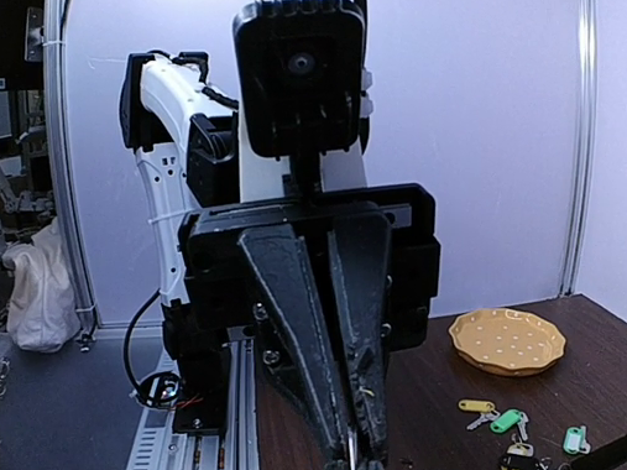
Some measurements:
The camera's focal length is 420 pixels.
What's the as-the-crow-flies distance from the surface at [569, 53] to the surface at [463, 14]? About 26.2 cm.
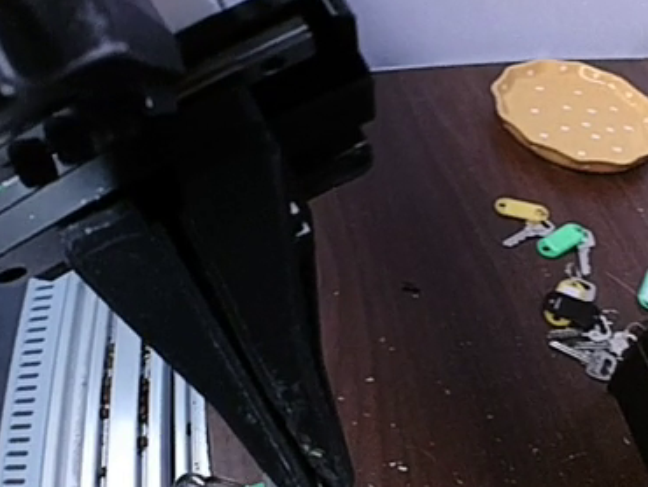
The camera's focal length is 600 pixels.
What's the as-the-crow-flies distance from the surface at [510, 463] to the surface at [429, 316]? About 13.0 cm.
